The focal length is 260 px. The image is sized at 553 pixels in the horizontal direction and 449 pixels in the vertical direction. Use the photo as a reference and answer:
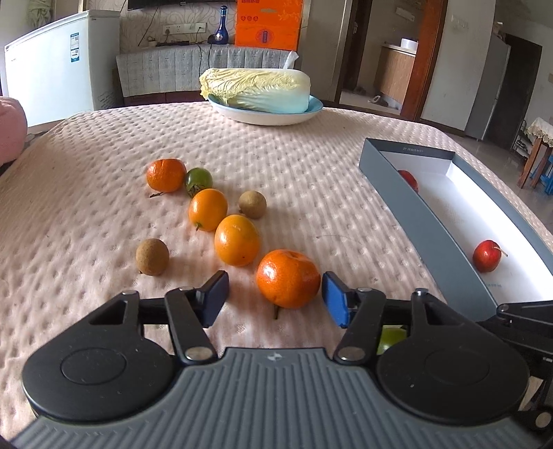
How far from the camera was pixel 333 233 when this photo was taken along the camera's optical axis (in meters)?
0.22

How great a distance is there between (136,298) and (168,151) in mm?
257

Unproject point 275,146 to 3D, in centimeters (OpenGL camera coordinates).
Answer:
(-0.1, 9.4, -33.6)

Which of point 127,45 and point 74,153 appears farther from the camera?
point 127,45

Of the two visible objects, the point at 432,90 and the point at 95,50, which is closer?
the point at 95,50

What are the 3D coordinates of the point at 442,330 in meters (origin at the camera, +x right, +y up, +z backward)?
(0.051, -0.035, -0.061)

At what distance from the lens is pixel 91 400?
35 mm

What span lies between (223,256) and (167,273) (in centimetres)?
4.3

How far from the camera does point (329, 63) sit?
72.09 inches

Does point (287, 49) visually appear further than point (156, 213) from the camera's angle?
Yes

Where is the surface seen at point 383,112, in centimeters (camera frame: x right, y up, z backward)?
(115.1, 110.9, -243.3)

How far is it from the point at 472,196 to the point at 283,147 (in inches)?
11.06

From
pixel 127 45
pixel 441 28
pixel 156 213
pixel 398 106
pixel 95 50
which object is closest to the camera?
pixel 156 213

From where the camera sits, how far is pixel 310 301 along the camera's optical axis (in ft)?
0.54

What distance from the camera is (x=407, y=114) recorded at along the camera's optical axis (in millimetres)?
2370

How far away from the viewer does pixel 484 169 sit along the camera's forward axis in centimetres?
41.4

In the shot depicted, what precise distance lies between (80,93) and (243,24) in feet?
3.70

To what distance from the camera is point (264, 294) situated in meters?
0.15

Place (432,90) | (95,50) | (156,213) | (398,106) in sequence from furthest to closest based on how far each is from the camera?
(398,106) > (432,90) > (95,50) > (156,213)

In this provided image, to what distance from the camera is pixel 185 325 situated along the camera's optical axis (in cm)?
7.1

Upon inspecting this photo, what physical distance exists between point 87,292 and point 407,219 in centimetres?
27.2

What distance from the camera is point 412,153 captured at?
12.26 inches

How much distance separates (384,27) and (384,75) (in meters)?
0.74
